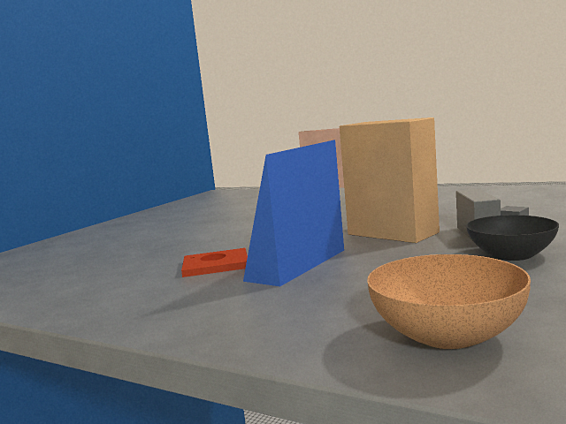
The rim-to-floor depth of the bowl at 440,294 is 1.6 in.
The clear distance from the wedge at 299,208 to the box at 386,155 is 2.3 in.
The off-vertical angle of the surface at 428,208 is 0°.
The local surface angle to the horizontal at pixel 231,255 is 0°.
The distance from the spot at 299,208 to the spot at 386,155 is 5.7 in.
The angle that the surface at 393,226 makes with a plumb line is 0°.
